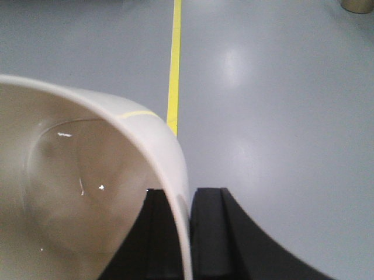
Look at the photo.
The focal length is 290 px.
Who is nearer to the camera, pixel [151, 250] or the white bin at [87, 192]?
Pixel [151, 250]
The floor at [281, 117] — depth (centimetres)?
147.1cm
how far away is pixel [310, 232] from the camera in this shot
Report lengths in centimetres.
110.9cm
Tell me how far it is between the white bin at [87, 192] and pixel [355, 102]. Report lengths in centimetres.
163.8cm
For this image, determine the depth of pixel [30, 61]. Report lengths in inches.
72.0in
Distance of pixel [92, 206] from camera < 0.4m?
Yep
